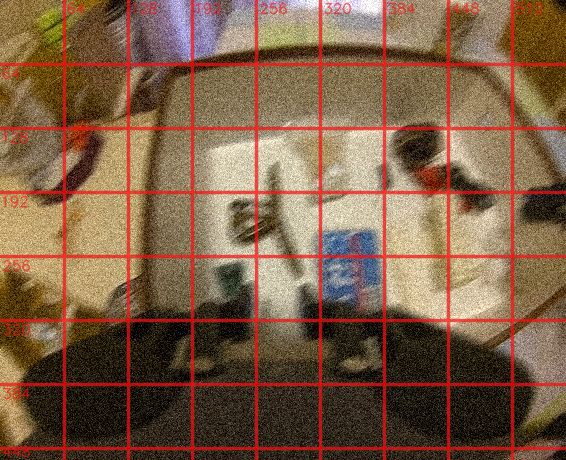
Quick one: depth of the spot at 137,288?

41.7 cm

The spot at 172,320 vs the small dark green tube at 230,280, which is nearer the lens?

The spot at 172,320

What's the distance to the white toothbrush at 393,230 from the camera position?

23.3 cm

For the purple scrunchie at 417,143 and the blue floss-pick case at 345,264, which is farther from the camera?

The purple scrunchie

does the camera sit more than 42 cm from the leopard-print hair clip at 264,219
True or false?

False

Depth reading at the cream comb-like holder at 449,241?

19.2 cm

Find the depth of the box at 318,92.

23.4 cm

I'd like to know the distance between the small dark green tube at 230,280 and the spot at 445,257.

18.8 cm

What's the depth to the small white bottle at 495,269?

19.8 cm

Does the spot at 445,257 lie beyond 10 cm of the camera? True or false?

True

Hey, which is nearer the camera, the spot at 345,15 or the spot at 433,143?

The spot at 433,143

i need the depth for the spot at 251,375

5.7 cm

